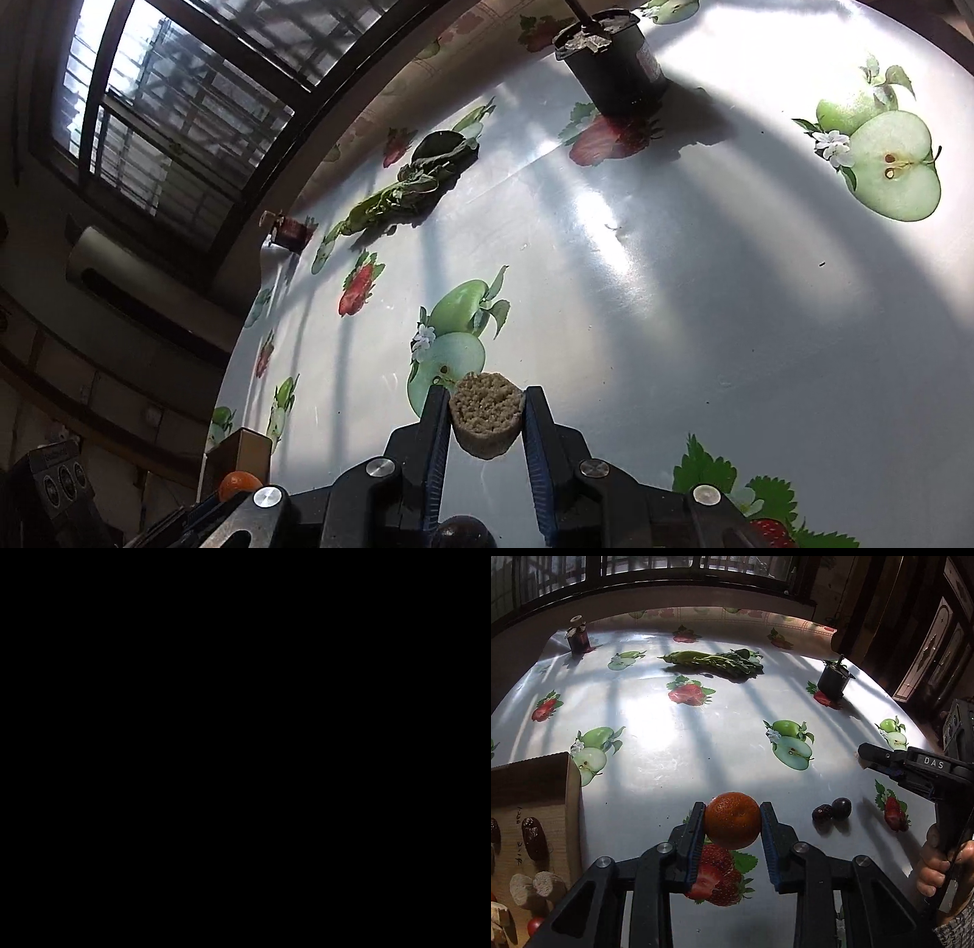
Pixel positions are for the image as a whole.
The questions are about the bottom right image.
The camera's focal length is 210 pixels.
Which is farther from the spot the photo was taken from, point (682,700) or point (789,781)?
Point (682,700)
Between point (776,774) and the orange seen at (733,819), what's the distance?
Roughly 14.1 cm
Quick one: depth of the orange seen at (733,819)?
Roughly 10.5 cm
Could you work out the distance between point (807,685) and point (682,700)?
Roughly 25.5 cm
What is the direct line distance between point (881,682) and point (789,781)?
Roughly 150.9 cm
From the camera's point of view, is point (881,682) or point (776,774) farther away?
Point (881,682)
